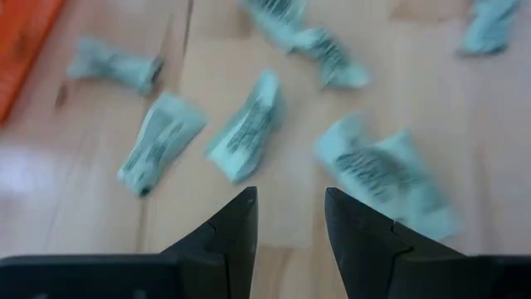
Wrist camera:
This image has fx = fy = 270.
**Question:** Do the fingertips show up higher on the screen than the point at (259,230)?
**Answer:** yes

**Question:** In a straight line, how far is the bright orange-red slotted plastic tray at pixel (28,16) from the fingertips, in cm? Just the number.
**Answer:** 20.9

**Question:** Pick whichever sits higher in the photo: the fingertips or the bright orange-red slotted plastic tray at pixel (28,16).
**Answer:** the bright orange-red slotted plastic tray at pixel (28,16)

